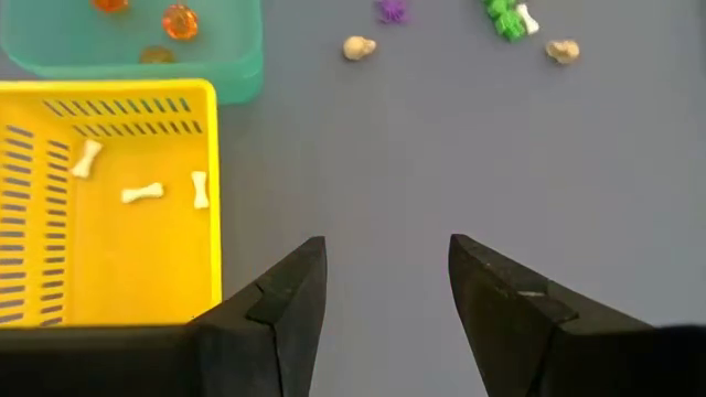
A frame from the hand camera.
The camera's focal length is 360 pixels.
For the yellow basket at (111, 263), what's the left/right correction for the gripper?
16.2 cm left
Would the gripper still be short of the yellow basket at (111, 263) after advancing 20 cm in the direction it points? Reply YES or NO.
NO
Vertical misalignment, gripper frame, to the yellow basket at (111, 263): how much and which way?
6.2 cm down
